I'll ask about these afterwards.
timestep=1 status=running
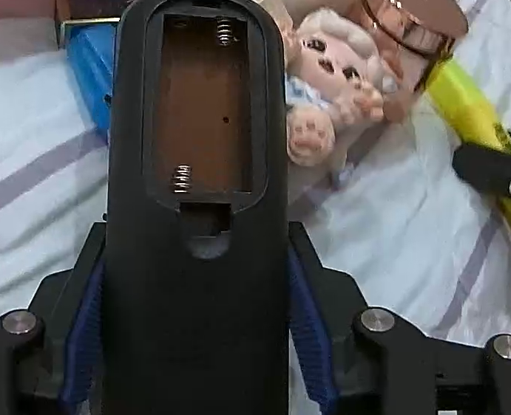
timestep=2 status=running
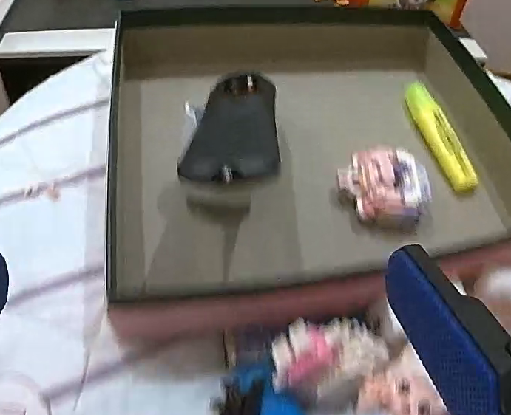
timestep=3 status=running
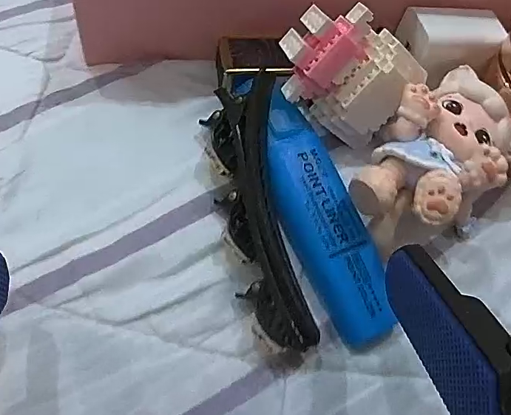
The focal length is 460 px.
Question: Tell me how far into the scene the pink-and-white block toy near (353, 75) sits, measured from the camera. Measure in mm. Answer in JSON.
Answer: {"result_mm": 154}

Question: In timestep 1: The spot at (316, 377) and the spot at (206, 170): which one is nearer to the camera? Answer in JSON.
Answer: {"result": "spot at (316, 377)"}

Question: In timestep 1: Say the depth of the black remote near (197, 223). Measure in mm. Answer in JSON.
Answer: {"result_mm": 100}

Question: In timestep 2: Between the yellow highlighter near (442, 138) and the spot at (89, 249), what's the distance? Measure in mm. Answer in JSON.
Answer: {"result_mm": 262}

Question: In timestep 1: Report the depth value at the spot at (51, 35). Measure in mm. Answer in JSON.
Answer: {"result_mm": 146}

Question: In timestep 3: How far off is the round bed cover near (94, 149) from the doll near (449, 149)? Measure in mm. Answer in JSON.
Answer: {"result_mm": 126}

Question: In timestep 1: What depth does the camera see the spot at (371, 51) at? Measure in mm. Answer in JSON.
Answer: {"result_mm": 150}

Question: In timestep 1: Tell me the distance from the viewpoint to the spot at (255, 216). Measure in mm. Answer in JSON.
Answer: {"result_mm": 101}

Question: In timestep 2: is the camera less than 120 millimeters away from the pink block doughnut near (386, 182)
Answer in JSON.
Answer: {"result": false}

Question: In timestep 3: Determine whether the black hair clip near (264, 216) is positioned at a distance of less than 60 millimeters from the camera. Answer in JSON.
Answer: {"result": false}

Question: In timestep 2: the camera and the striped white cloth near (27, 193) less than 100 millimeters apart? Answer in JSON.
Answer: {"result": false}

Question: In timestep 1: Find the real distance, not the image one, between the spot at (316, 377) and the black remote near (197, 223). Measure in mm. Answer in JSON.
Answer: {"result_mm": 42}

